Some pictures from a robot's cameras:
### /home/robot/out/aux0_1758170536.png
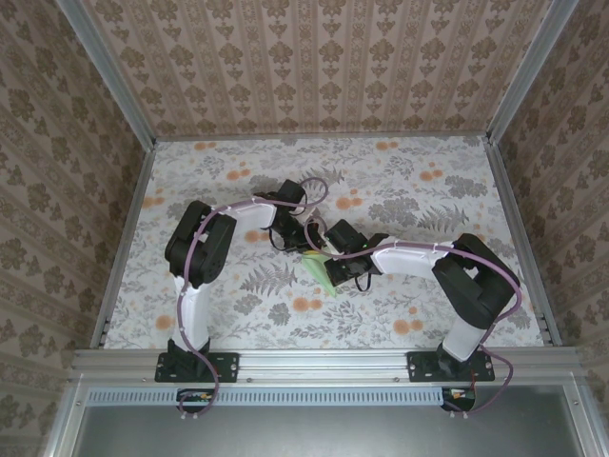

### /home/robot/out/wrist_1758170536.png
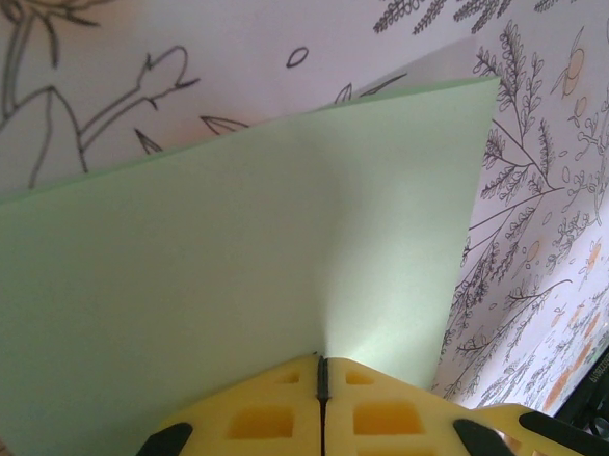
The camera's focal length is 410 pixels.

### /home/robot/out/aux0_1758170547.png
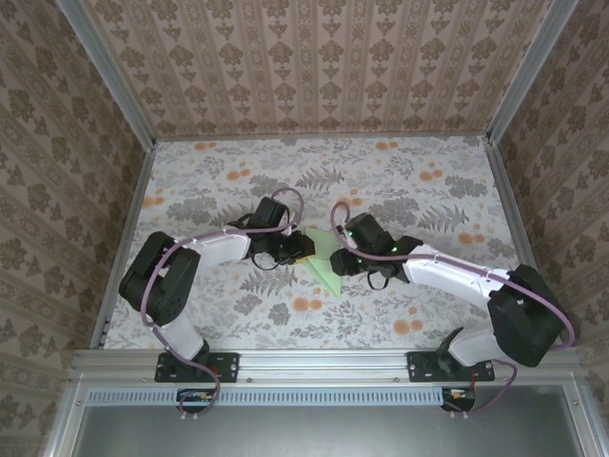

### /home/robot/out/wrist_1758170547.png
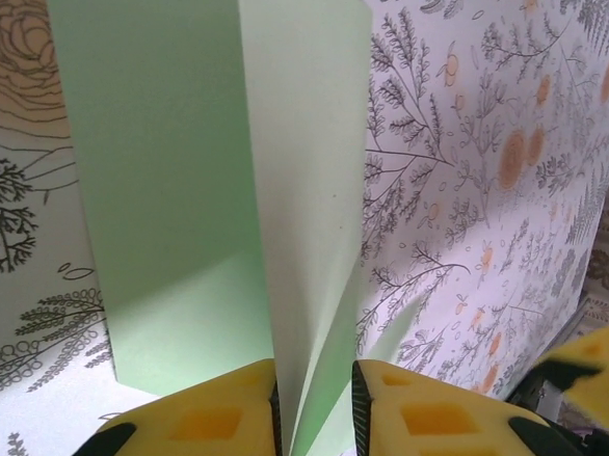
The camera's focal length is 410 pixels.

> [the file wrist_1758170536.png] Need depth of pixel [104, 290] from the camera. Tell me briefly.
In camera coordinates, pixel [104, 290] has a depth of 5.6 centimeters.
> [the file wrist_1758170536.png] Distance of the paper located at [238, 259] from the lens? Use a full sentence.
Along the camera's viewing axis, the paper located at [238, 259] is 6.8 centimeters out.
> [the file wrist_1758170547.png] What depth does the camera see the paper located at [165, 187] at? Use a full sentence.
Along the camera's viewing axis, the paper located at [165, 187] is 10.2 centimeters out.
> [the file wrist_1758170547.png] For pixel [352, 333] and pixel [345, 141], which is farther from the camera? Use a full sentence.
Depth comparison of pixel [352, 333] and pixel [345, 141]: the farther is pixel [352, 333].
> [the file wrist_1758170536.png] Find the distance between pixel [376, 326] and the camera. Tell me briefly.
The camera's distance to pixel [376, 326] comes out to 10.2 centimeters.
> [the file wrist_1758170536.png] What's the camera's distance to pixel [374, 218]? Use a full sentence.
Relative to the camera, pixel [374, 218] sits at a depth of 8.4 centimeters.
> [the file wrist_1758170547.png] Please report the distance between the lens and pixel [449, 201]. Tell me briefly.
Looking through the camera, pixel [449, 201] is about 21.3 centimeters away.
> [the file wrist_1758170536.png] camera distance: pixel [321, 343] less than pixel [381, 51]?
no
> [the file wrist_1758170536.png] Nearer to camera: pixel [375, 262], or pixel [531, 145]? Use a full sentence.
The nearer to the camera, of pixel [375, 262] and pixel [531, 145], is pixel [375, 262].
